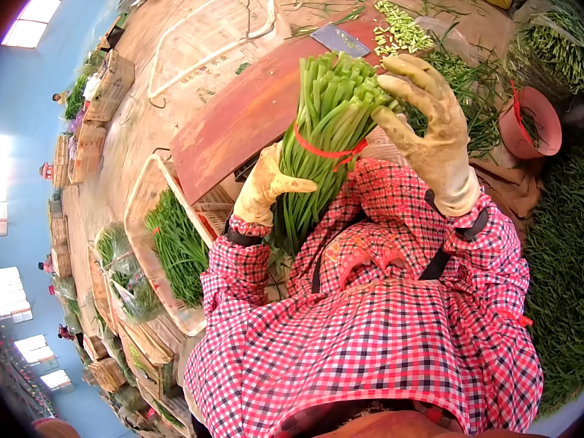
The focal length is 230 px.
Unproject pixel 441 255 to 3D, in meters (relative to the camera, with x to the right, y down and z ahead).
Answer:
(0.275, 0.071, 0.350)

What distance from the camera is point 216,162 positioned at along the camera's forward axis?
25.85 inches

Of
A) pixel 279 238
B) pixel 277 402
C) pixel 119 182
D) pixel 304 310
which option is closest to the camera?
pixel 277 402

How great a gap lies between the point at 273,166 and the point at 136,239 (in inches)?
40.20

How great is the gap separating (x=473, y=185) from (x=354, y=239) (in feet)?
0.727

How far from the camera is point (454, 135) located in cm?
14.9

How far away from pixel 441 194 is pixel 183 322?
3.315ft

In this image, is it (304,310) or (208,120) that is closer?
(304,310)

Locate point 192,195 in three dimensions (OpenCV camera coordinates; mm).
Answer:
(-339, -78, 713)

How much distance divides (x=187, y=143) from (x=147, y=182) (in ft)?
1.251

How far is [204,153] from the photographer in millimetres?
671

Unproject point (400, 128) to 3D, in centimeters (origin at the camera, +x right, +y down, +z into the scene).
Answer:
(10.4, -8.6, 18.6)

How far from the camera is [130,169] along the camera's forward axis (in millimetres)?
1469

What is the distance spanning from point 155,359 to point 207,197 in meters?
1.115

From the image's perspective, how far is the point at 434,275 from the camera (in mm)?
326

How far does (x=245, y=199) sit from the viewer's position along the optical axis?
0.364 metres

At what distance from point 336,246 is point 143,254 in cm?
101.8

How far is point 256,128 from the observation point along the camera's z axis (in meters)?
0.593

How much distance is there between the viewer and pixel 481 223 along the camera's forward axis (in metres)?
0.199

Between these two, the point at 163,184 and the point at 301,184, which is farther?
the point at 163,184

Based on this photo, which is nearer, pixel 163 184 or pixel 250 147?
pixel 250 147

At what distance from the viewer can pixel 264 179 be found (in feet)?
1.122

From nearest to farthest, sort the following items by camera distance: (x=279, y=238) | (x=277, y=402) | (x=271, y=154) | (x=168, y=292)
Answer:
(x=277, y=402) < (x=271, y=154) < (x=279, y=238) < (x=168, y=292)
